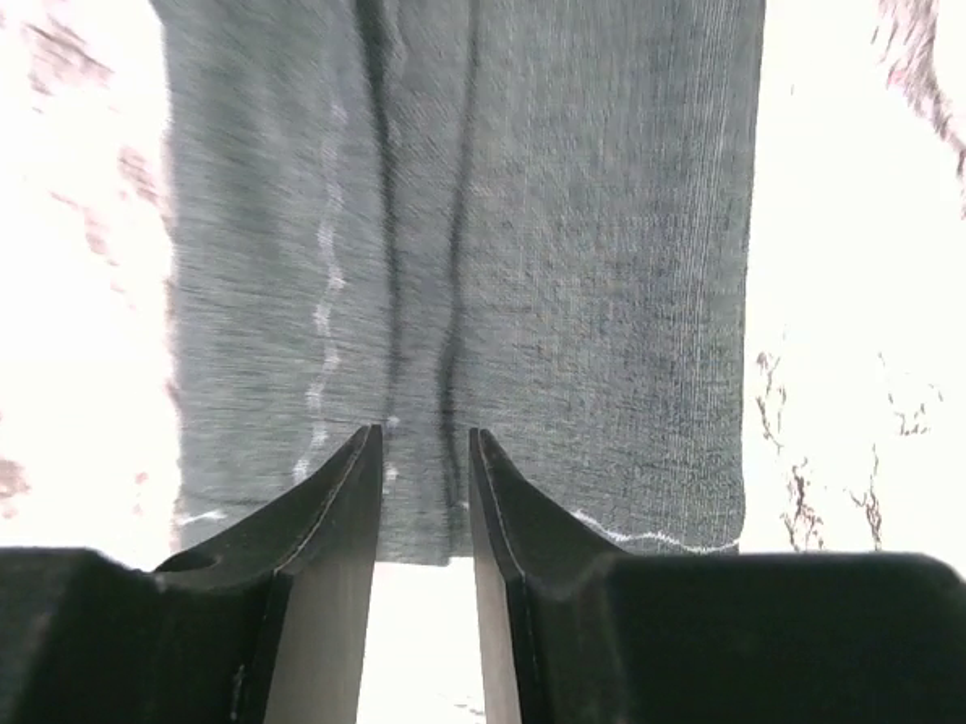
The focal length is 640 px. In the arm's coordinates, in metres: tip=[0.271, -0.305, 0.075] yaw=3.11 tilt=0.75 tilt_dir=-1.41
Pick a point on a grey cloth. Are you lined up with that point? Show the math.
Grey cloth: pixel (464, 185)
Going straight down, the gripper lands at: (461, 402)
Error right in the image ≈ 0.001 m
Error up in the image ≈ 0.065 m
Image right, in the arm's axes = (cos(yaw), sin(yaw)) = (cos(3.11), sin(3.11)) = (-1.000, 0.032)
Image up, in the arm's axes = (-sin(yaw), cos(yaw)) = (-0.032, -1.000)
Move = error right * image right + error up * image up = 0.001 * (-1.000, 0.032) + 0.065 * (-0.032, -1.000) = (-0.003, -0.065) m
New position = tip + move = (0.271, -0.305) + (-0.003, -0.065) = (0.268, -0.370) m
Length of the move = sqrt((-0.003)^2 + (-0.065)^2) = 0.065 m
Lined up (within 0.02 m)? 0.065 >= 0.02, so no
